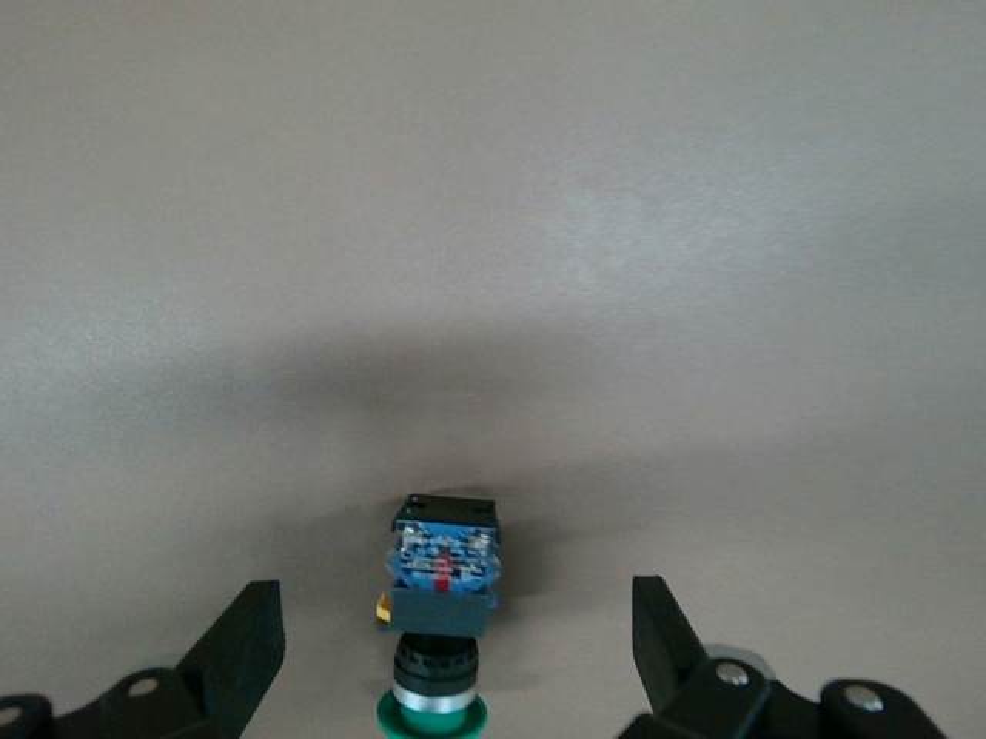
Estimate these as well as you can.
Give me the fingertip distance to the button seen at [444, 571]. Answer in a sentence.
=> The gap from the gripper tips to the button seen at [444, 571] is around 1.3 inches.
